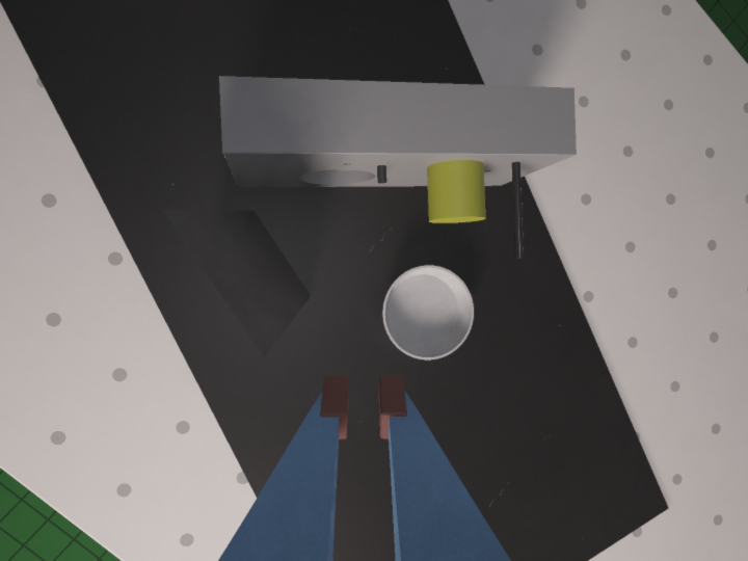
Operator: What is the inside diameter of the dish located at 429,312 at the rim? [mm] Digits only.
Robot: 57
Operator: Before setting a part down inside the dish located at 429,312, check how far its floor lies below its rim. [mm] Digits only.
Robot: 14
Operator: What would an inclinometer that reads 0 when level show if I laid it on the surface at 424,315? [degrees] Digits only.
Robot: 0
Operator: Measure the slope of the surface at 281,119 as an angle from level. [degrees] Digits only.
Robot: 0
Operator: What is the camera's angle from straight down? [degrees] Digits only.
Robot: 11
